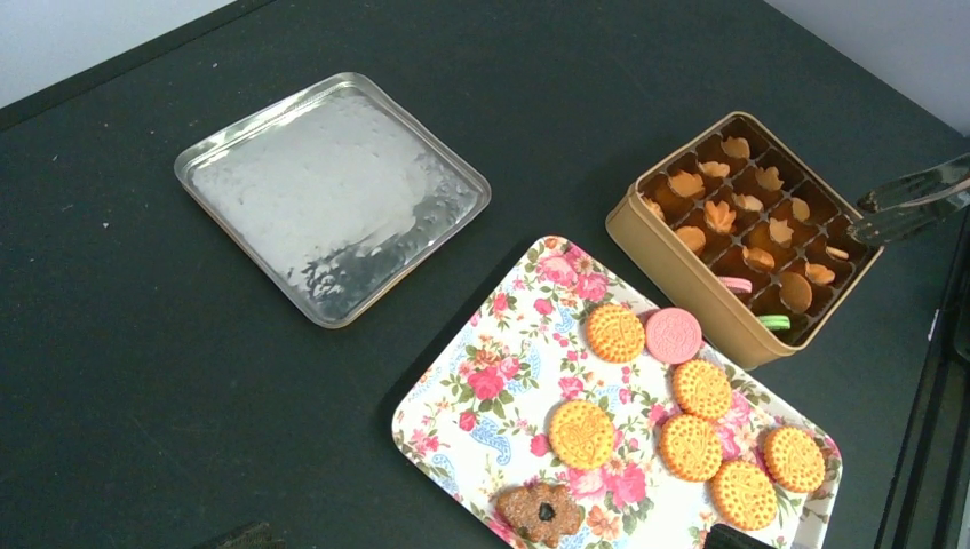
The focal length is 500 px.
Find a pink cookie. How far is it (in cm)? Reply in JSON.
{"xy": [672, 328], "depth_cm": 39.8}
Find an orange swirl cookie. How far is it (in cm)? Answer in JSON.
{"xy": [614, 328], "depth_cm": 39.1}
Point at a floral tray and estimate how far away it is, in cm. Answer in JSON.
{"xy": [516, 365], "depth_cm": 37.1}
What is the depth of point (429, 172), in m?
0.429
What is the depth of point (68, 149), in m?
0.370
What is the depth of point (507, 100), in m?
0.490
